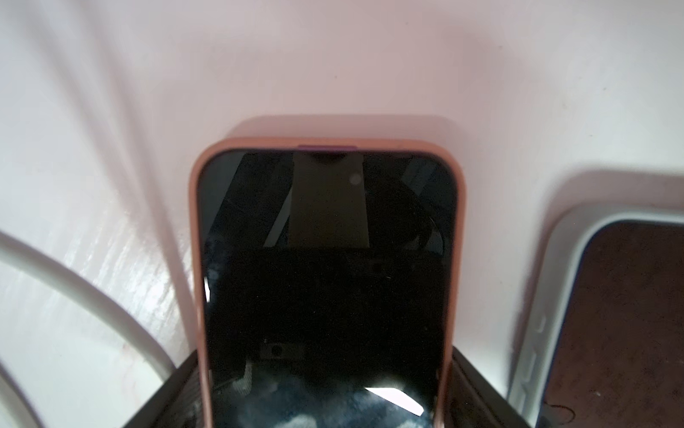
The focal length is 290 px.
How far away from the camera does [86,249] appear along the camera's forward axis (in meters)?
0.084

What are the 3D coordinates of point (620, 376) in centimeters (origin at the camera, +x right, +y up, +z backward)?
(9.3, -5.1, -10.5)

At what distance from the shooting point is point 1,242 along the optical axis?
0.081m

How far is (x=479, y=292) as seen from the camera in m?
0.101

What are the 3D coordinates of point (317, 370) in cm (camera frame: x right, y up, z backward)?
(-0.7, -4.1, -8.4)

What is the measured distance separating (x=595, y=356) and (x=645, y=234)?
41 mm

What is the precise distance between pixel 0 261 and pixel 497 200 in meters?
0.155

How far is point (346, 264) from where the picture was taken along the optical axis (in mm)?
79

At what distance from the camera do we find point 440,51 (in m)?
0.080

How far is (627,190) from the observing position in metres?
0.096

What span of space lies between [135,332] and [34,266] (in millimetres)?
36

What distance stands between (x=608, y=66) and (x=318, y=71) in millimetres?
82

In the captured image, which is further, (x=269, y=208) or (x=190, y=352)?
(x=190, y=352)

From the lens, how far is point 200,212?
0.242 feet

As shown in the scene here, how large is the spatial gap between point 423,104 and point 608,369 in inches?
4.07

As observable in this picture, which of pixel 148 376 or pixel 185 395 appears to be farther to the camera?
pixel 148 376

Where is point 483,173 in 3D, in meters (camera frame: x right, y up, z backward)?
(0.043, 0.012, -0.090)

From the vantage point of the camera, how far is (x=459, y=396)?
0.085m

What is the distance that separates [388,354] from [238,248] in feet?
0.166

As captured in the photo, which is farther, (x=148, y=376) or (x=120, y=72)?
(x=148, y=376)

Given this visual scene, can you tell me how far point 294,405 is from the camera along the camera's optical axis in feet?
0.277
